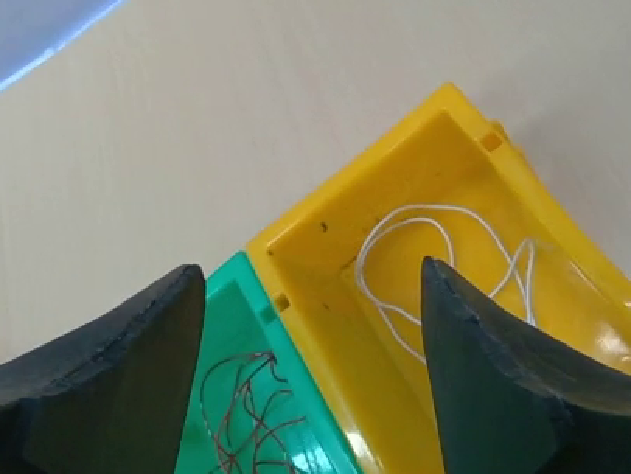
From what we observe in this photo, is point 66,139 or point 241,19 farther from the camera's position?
point 66,139

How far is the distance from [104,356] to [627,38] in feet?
0.994

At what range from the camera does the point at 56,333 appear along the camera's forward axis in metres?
0.441

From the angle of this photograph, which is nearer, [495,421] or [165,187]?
[495,421]

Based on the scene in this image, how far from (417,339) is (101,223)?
0.820 feet

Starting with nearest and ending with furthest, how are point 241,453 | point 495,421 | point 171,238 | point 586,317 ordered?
1. point 495,421
2. point 586,317
3. point 241,453
4. point 171,238

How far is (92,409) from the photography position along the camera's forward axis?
83mm

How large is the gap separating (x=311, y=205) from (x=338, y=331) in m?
0.058

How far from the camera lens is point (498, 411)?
3.24 inches

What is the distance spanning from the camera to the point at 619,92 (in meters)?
0.295

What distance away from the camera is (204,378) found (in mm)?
361

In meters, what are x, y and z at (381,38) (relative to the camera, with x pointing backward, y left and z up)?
(-0.365, -0.040, 0.121)

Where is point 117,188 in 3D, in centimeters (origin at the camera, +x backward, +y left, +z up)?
(-44.3, 14.2, 3.5)

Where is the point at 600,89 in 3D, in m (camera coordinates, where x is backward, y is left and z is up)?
(-0.299, -0.143, 0.074)

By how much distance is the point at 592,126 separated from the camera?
298 mm

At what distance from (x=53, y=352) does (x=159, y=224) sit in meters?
0.331

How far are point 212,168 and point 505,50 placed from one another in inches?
7.78

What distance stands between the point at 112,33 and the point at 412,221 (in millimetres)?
309

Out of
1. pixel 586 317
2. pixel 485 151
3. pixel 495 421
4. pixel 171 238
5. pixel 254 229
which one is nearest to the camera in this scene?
pixel 495 421

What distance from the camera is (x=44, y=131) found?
0.496m

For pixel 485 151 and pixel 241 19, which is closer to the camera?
pixel 485 151

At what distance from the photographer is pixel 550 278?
0.947 ft

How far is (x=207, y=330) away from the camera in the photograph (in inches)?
12.43
